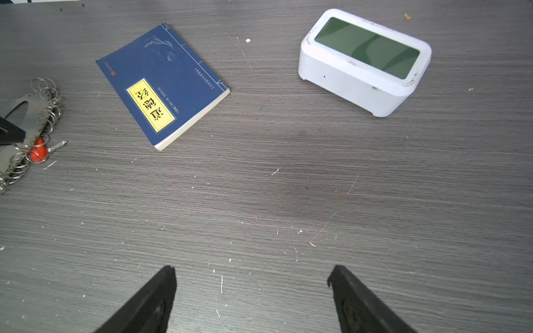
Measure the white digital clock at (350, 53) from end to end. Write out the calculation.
True size: about 13.2 cm
Endpoints: (309, 32), (416, 87)
Size in pixels = sqrt((416 - 309)^2 + (87 - 32)^2) = 120 px
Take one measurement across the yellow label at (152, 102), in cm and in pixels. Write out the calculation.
True size: about 2.9 cm
Endpoints: (142, 111), (158, 98)
Size in pixels = sqrt((158 - 142)^2 + (111 - 98)^2) = 21 px
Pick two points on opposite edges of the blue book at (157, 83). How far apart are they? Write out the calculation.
True size: about 12.8 cm
Endpoints: (127, 107), (195, 53)
Size in pixels = sqrt((195 - 127)^2 + (107 - 53)^2) = 87 px
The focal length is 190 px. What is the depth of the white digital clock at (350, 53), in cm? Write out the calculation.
Distance from the camera = focal length * true size / size in pixels = 190 * 13.2 / 120 = 20.9 cm
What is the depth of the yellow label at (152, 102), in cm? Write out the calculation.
Distance from the camera = focal length * true size / size in pixels = 190 * 2.9 / 21 = 26.2 cm
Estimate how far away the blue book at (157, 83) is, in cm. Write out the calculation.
Distance from the camera = focal length * true size / size in pixels = 190 * 12.8 / 87 = 28.0 cm
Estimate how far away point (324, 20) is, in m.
0.232
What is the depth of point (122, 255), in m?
0.232
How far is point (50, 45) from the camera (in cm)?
36.2
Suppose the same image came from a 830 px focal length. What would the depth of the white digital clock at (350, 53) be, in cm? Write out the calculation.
Distance from the camera = focal length * true size / size in pixels = 830 * 13.2 / 120 = 91.3 cm
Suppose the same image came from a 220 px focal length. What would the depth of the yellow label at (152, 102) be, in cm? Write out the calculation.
Distance from the camera = focal length * true size / size in pixels = 220 * 2.9 / 21 = 30.4 cm
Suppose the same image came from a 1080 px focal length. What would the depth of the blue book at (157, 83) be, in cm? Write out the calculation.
Distance from the camera = focal length * true size / size in pixels = 1080 * 12.8 / 87 = 158.9 cm
